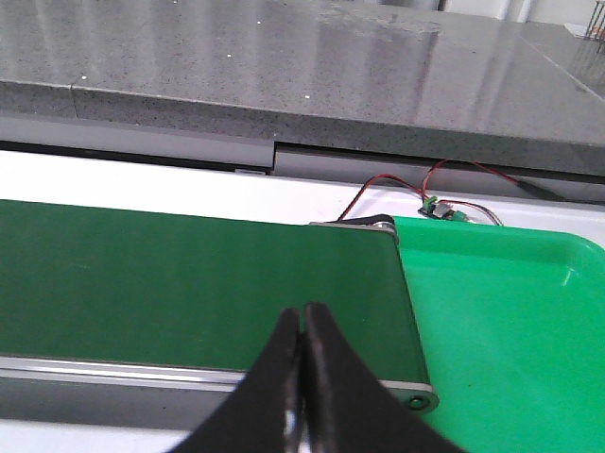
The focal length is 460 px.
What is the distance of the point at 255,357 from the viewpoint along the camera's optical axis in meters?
0.294

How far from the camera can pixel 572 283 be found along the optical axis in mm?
477

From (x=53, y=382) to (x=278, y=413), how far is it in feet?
0.890

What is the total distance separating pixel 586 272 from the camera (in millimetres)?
476

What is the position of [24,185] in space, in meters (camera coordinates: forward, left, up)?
(0.523, 0.307, 0.034)

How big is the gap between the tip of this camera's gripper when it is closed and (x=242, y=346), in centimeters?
19.4

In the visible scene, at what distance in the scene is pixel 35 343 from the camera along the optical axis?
0.928ft

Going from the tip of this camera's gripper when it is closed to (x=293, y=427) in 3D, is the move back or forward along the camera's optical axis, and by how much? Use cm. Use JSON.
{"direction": "back", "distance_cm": 5.1}

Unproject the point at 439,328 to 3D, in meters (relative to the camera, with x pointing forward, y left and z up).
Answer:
(0.410, -0.122, -0.100)

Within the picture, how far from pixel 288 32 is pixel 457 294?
53.5 cm

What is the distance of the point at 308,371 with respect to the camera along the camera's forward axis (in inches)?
3.53

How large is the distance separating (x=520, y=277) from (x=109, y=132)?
0.491 meters

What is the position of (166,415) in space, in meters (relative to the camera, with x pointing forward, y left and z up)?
(0.313, 0.089, -0.134)

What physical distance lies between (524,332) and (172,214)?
0.324 m

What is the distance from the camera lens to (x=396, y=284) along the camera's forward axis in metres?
0.357

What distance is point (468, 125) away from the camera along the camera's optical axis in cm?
54.9

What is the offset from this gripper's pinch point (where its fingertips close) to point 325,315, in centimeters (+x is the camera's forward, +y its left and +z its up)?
(-1.2, -0.3, 0.9)

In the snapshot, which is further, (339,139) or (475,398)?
(339,139)

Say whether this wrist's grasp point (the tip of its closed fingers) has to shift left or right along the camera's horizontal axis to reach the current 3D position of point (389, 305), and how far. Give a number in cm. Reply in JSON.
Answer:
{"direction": "right", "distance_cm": 6.3}

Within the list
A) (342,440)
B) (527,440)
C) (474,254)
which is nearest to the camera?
(342,440)

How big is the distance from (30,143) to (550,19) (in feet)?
3.527

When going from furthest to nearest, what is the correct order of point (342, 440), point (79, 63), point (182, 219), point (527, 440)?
point (79, 63) → point (182, 219) → point (527, 440) → point (342, 440)

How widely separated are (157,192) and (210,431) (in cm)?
50.0

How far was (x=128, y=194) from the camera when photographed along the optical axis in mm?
529

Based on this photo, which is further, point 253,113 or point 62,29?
point 62,29

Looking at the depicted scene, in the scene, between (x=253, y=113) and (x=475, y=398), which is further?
(x=253, y=113)

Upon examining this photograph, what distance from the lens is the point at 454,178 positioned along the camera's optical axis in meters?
0.595
